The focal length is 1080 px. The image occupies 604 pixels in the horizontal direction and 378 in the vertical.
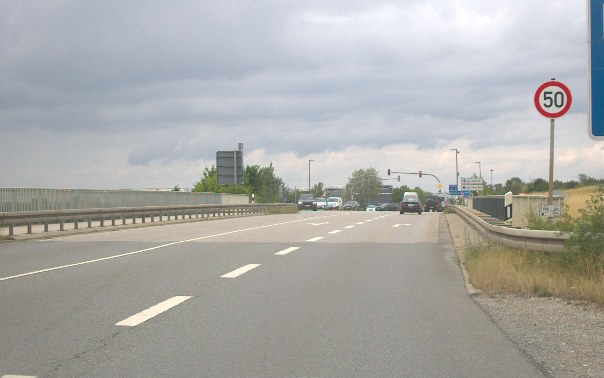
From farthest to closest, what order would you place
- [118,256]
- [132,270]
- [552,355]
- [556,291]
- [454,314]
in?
[118,256], [132,270], [556,291], [454,314], [552,355]

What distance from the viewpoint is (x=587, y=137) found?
1690 cm

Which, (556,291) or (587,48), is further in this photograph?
(587,48)

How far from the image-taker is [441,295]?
47.5ft

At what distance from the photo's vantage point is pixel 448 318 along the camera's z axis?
1202cm

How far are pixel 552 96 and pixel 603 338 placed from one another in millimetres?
6813

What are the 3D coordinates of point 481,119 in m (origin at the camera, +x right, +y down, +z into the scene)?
(2.82, -1.02, 16.76)

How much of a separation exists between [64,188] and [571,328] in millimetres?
31304

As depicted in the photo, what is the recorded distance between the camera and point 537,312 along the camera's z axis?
12.7 m

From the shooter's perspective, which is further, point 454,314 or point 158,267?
point 158,267

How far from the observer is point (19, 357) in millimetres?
9235

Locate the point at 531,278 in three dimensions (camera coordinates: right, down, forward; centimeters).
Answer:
(313, 125, 1457)

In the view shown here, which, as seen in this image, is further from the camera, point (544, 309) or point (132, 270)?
point (132, 270)

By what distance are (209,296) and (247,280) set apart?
7.66 ft

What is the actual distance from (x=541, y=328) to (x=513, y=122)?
19.1ft

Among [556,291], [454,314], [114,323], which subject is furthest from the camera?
[556,291]

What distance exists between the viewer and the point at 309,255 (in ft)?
73.8

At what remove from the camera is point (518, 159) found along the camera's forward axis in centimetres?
1664

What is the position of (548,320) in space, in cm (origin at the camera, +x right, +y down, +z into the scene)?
(277, 150, 1204)

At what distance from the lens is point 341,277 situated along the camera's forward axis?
56.9ft

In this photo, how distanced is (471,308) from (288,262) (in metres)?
7.71

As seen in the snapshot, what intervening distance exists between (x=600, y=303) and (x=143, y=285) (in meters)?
6.43

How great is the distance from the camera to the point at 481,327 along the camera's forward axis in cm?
1123
